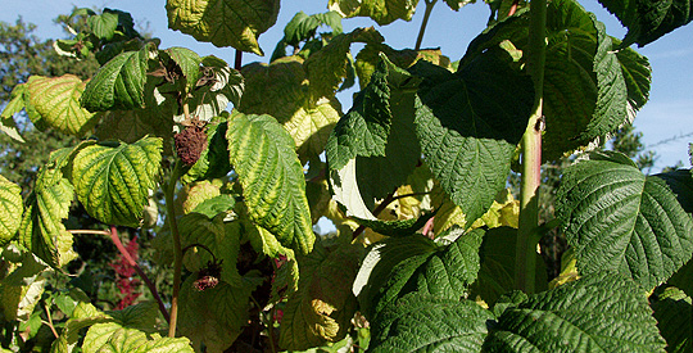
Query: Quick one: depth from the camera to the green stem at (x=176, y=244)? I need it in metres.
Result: 0.414
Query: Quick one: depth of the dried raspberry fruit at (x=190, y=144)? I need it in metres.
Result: 0.377
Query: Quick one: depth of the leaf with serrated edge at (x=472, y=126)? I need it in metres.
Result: 0.319
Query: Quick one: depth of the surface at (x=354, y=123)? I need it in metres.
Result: 0.327
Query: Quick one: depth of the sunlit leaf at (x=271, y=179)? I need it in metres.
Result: 0.372
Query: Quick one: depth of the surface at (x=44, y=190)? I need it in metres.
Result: 0.406
